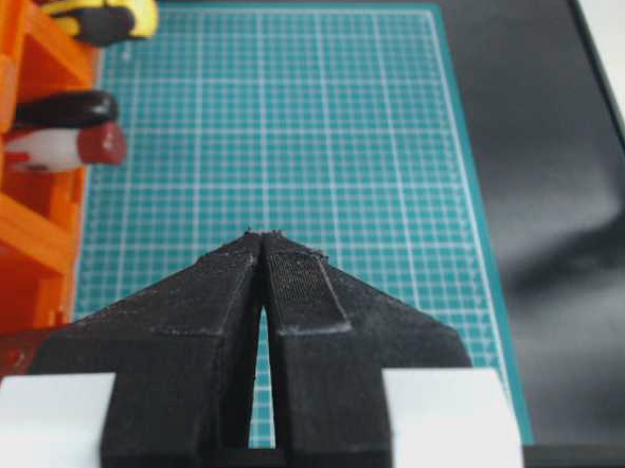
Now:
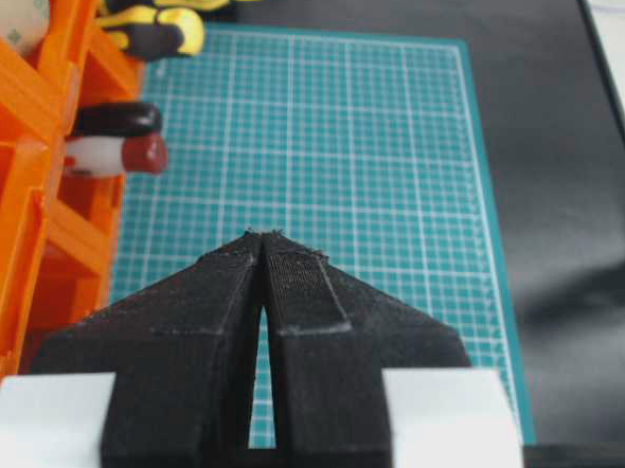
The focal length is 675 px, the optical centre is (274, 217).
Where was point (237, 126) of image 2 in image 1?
[207, 107]
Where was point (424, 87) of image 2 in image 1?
[398, 54]
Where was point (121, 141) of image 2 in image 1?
[76, 132]
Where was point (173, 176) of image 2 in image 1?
[144, 162]
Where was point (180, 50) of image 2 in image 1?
[132, 33]
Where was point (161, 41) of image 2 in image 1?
[113, 25]
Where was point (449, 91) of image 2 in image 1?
[424, 57]
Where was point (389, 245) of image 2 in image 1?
[370, 219]
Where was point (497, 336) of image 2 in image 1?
[483, 306]
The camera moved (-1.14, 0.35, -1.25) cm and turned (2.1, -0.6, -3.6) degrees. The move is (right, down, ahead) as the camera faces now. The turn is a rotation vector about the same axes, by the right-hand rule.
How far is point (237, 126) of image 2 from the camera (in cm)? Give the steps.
In image 1: (207, 107)
Lens distortion: small
With the camera's turn undone = (207, 107) rotated by (-2.1, 0.6, 3.6) degrees = (221, 129)
Parallax in x = 221 - 237 = -16 px
Pixels from centre = 221 - 274 = -53 px
Depth = (focal length * move right - pixels from centre * move ahead) / parallax = (675 * (-1.14) - (-53) * (-1.25)) / (-16) = (-769.5 - 66.25) / (-16) = -835.75 / (-16) = 52.2 cm
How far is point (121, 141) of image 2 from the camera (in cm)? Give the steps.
In image 1: (76, 132)
Lens distortion: small
With the camera's turn undone = (76, 132) rotated by (-2.1, 0.6, 3.6) degrees = (89, 145)
Parallax in x = 89 - 121 = -32 px
Pixels from centre = 89 - 274 = -185 px
Depth = (focal length * move right - pixels from centre * move ahead) / parallax = (675 * (-1.14) - (-185) * (-1.25)) / (-32) = (-769.5 - 231.25) / (-32) = -1000.75 / (-32) = 31.3 cm
